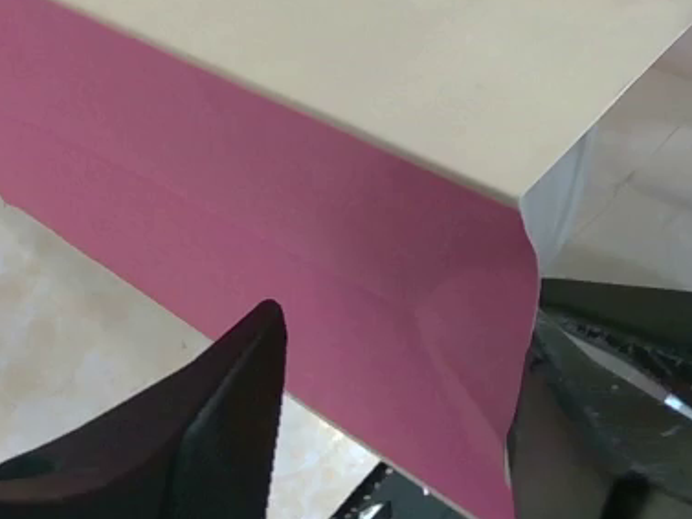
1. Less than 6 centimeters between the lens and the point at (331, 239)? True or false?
false
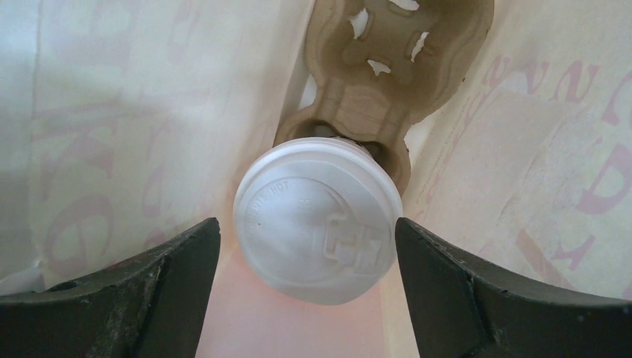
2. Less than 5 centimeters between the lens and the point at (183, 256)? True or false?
false
